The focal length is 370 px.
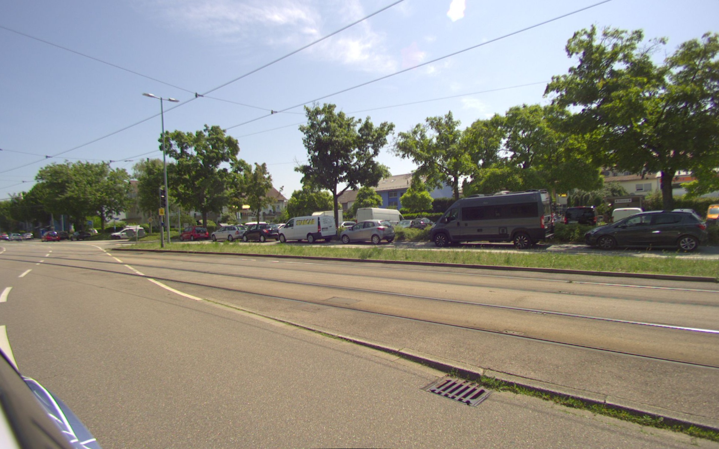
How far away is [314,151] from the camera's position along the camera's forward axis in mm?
27212

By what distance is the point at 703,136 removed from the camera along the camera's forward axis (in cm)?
1479

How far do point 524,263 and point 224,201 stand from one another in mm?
35741

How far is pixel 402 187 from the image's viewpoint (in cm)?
6843

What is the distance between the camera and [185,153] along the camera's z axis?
4248 cm

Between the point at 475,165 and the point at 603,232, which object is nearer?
the point at 603,232

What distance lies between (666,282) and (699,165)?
11990 millimetres

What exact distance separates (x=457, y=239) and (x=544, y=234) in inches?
162

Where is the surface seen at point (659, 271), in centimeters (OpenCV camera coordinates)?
(663, 103, 811)

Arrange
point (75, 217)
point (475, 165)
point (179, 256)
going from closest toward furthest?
point (179, 256)
point (475, 165)
point (75, 217)

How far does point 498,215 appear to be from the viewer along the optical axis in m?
17.7

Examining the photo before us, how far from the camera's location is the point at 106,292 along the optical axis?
29.7 feet

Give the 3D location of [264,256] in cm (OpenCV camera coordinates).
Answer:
(-389, 140, 1633)

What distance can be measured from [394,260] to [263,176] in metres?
26.2

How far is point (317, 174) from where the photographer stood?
28.6 m

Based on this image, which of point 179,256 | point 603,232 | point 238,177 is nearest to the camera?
point 603,232

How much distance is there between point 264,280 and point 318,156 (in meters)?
17.7

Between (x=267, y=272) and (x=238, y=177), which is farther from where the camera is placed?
(x=238, y=177)

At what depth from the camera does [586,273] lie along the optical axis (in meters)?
8.69

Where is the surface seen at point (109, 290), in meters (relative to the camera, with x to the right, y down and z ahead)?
(-6.12, 1.64, 9.36)

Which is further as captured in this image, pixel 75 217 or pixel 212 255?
pixel 75 217

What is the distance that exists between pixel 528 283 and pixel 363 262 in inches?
231

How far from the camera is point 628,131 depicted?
15189 millimetres
